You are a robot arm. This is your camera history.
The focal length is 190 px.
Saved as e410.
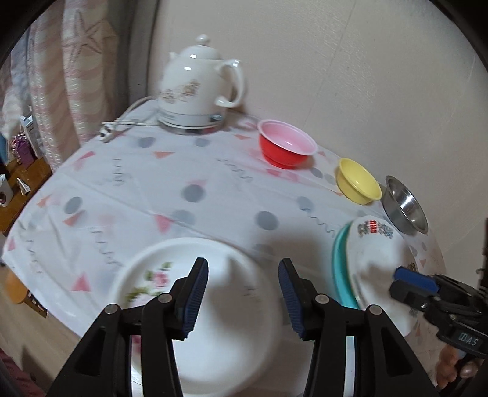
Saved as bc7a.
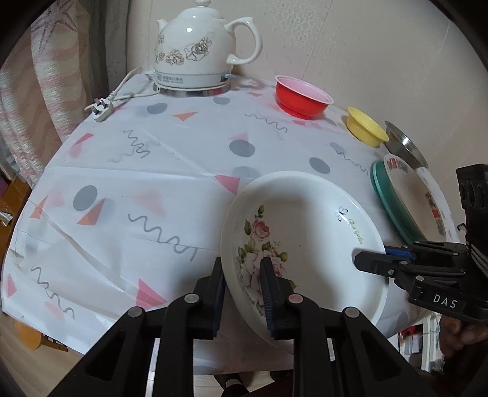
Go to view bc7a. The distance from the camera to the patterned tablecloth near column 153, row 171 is 169 millimetres.
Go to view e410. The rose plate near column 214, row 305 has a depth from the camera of 167 millimetres.
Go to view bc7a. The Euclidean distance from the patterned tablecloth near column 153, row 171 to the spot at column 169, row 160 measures 22 millimetres.
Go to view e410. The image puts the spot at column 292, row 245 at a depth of 234 millimetres.
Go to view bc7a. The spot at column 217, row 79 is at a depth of 264 millimetres.
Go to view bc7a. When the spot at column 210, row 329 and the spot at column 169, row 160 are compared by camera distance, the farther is the spot at column 169, row 160.
